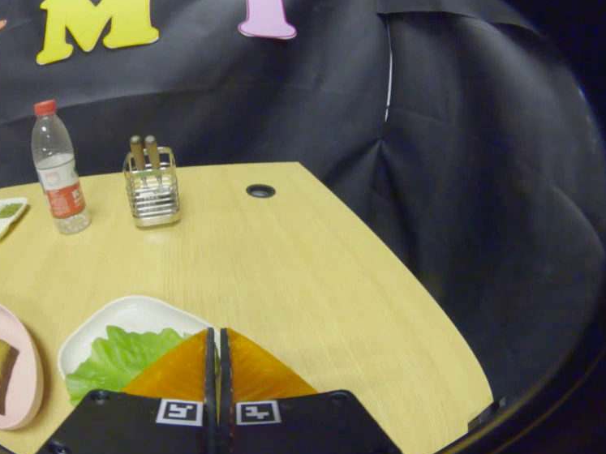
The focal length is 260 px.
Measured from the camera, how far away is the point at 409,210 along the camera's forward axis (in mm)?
757

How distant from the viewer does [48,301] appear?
18.1cm

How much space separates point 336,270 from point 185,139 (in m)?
0.56

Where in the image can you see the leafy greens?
[116,357]

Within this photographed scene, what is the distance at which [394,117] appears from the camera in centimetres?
71.5

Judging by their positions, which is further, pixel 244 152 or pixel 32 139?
pixel 244 152

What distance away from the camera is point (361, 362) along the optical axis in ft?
0.72

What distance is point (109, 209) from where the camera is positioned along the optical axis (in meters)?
0.37

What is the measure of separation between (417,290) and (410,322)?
2.58 inches

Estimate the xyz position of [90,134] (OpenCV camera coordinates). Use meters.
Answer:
(-0.532, -0.282, 0.469)

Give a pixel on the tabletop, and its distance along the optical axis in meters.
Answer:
(320, 276), 0.326 meters

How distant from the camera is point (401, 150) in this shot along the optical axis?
28.89 inches

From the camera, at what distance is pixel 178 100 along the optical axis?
541 mm

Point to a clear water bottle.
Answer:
(60, 173)

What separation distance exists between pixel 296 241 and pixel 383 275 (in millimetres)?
139

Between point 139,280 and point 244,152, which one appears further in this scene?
point 244,152

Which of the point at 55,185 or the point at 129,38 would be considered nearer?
the point at 55,185

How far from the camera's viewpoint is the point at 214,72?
1.764 ft

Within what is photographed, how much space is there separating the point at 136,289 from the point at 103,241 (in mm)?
130

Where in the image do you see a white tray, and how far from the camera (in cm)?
(133,311), 21.6 cm

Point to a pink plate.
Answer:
(23, 399)

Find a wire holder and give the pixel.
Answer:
(152,191)

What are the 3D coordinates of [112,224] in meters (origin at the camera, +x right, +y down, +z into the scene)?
(-0.301, -0.003, 0.338)
